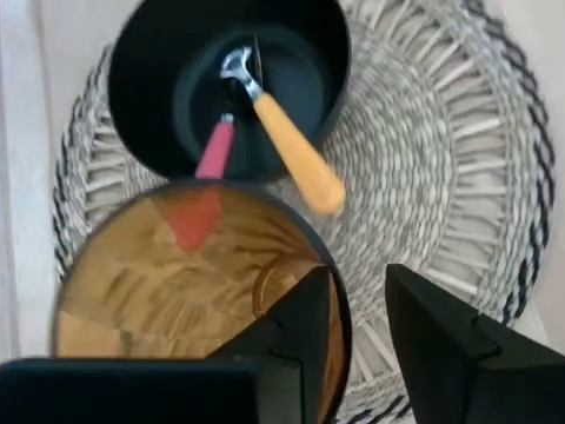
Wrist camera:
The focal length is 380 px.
Along the gripper's forward direction, how far do the fingertips have left to the black bowl at 170,98? I need it in cm. Number only. 20.4
If you want to line up with the utensil at 319,183, is it a left or a right move? left
What advance is still needed to bring the fingertips level with the utensil at 319,183? I need it in cm. Number only. 8.3
To grab the black bowl at 170,98, do I steer left or right? left
